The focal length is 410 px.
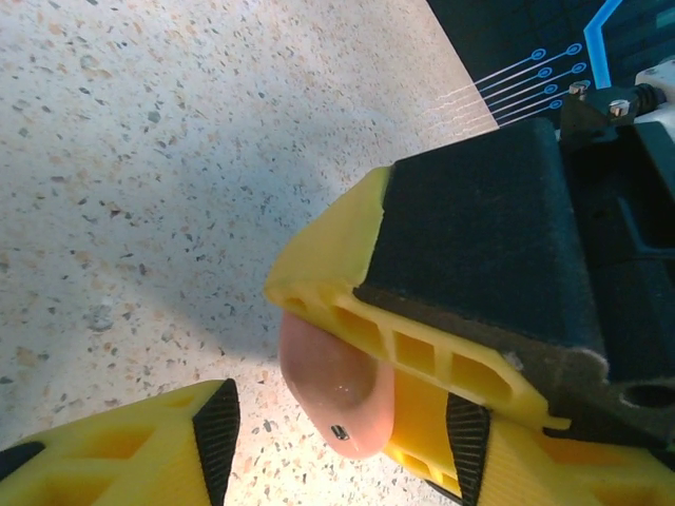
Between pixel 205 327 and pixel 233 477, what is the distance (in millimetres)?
51

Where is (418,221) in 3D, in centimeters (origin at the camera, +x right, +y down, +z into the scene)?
(1.5, -0.6, 7.5)

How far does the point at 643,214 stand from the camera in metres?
0.071

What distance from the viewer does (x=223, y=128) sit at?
166 mm

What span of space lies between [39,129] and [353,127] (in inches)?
7.05

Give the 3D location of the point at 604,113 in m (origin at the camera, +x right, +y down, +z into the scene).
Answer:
(0.081, -0.042, 0.123)

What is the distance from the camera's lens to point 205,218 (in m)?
0.150

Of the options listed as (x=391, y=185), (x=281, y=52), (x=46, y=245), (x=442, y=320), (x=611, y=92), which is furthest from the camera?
(x=281, y=52)

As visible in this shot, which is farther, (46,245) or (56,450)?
(46,245)

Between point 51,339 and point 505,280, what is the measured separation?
0.107 m

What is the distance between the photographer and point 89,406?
10.6 cm

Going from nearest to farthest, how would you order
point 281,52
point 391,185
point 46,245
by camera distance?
point 391,185 → point 46,245 → point 281,52

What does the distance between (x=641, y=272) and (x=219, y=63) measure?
0.168 m

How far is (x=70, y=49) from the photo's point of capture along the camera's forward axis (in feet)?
0.401

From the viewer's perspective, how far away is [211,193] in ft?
0.507

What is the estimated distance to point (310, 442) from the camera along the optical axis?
168 mm

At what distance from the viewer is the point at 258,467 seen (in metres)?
0.145

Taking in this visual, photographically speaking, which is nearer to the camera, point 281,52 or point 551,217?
point 551,217

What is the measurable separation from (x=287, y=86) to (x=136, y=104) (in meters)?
0.090

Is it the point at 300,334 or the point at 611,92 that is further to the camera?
the point at 611,92

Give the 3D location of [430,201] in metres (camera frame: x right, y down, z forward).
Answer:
(0.018, -0.009, 0.077)

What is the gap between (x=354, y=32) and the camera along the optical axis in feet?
0.951

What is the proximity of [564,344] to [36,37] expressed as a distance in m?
0.149
